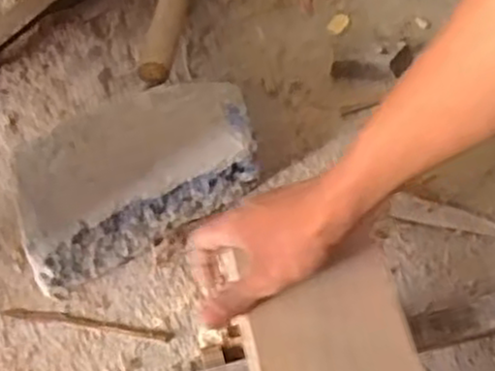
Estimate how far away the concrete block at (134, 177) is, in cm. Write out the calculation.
Edge pixels: (20, 232), (249, 116)
Physical span ≈ 21.7 cm
Span in the image = √((249 - 20)² + (232 - 116)²) = 257 px
Focal length ≈ 770 px
Distance = focal length · physical span / span in the image = 770 · 21.7 / 257 = 65.0 cm
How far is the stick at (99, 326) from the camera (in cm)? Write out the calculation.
Edge pixels: (2, 309), (174, 335)
Physical span ≈ 14.2 cm
Span in the image = √((174 - 2)² + (335 - 309)²) = 174 px
Distance = focal length · physical span / span in the image = 770 · 14.2 / 174 = 62.8 cm
